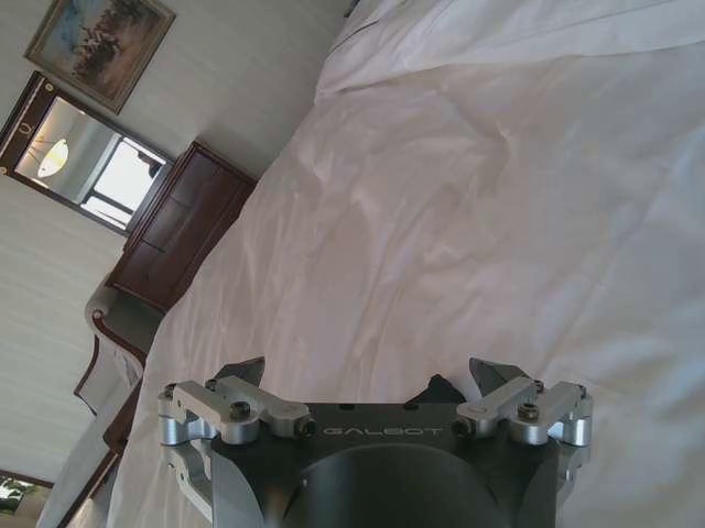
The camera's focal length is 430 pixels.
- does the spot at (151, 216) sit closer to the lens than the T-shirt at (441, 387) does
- no
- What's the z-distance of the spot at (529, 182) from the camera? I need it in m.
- Maybe 0.389 meters.
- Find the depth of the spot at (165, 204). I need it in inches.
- Depth: 109.8 inches.
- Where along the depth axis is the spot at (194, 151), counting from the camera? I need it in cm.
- The spot at (194, 151) sits about 272.9 centimeters away.
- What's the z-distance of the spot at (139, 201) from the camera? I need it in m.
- I'd estimate 3.139 meters.
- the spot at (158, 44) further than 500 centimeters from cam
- no
